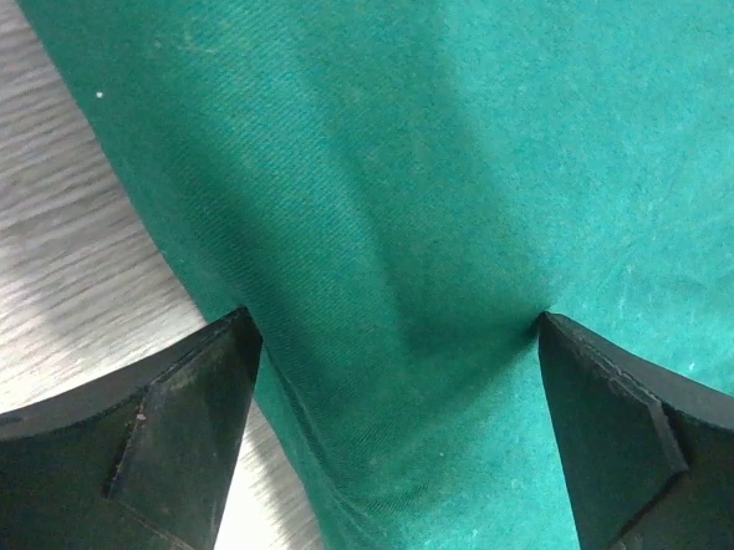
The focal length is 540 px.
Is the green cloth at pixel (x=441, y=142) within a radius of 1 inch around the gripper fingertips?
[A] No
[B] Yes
[A] No
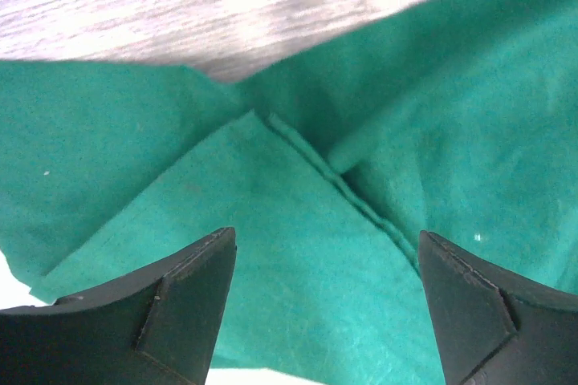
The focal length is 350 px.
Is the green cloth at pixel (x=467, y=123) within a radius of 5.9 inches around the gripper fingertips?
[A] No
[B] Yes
[B] Yes
